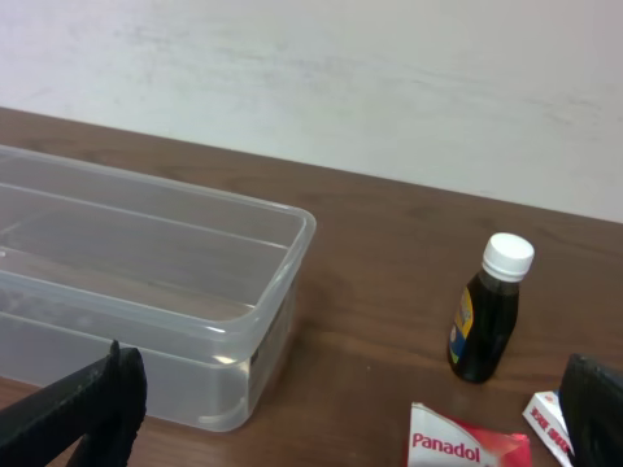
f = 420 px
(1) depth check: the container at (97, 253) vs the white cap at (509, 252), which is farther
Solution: container
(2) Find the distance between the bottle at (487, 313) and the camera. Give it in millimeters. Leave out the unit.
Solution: 287
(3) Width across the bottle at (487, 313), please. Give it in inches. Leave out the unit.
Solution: 1.5
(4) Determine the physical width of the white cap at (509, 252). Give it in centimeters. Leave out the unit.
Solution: 2.9
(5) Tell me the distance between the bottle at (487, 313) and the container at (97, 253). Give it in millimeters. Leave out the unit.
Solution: 314
